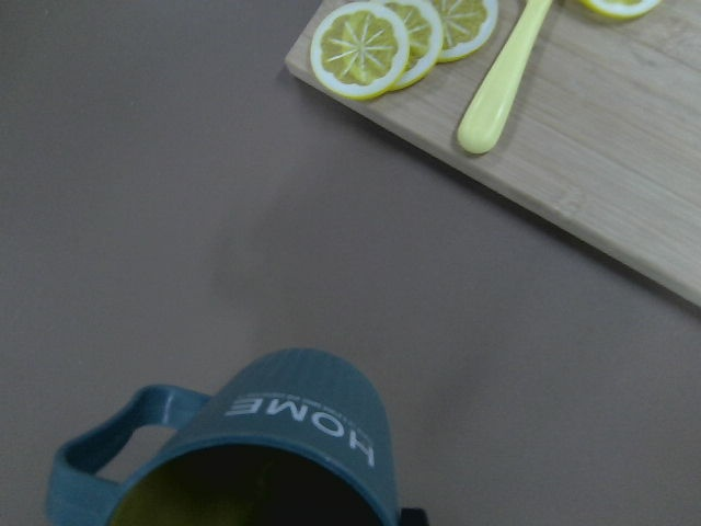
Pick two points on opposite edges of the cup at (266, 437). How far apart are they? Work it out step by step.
Actual size: about 9.7 cm
Edge pixels: (79, 437), (389, 437)
Size in pixels = 389 - 79 = 310 px
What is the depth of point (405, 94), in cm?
29.1
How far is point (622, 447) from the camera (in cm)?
26.3
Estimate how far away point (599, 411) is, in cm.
26.7
